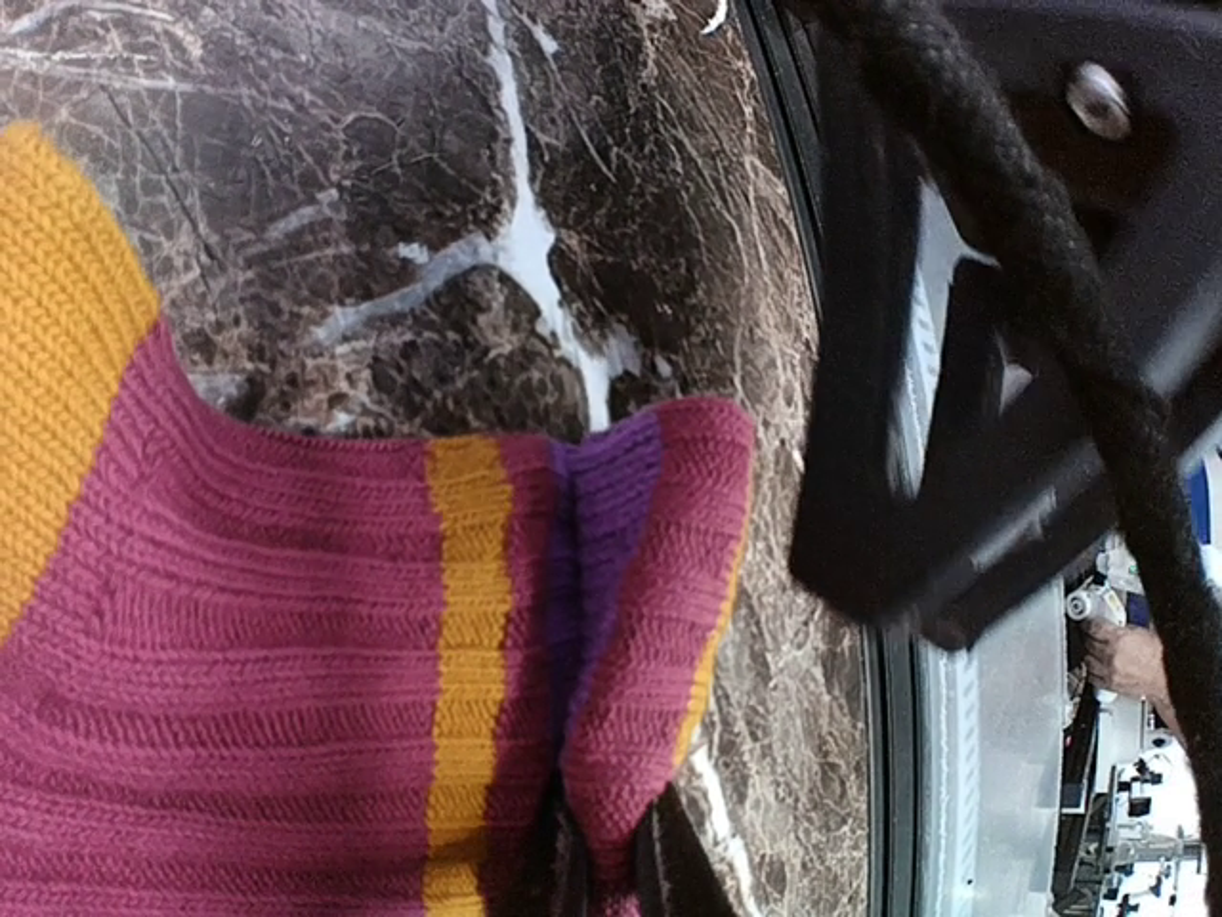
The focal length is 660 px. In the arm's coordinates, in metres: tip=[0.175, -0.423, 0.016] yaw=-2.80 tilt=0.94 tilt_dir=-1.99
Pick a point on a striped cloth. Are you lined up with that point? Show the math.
Striped cloth: at (308, 669)
Where the gripper would land, going straight down: (574, 797)
Offset right in the picture ≈ -0.046 m
Offset up in the picture ≈ 0.025 m
Picture right, in the arm's axes = (cos(yaw), sin(yaw)) = (cos(-2.80), sin(-2.80)) = (-0.942, -0.335)
Picture up, in the arm's axes = (-sin(yaw), cos(yaw)) = (0.335, -0.942)
Move = offset right × picture right + offset up × picture up = -0.046 × (-0.942, -0.335) + 0.025 × (0.335, -0.942) = (0.052, -0.008) m
New position = tip + move = (0.175, -0.423) + (0.052, -0.008) = (0.227, -0.431) m
Distance to move = √(0.052² + (-0.008)²) = 0.053 m
Lined up (within 0.02 m)? 0.053 ≥ 0.02, so no
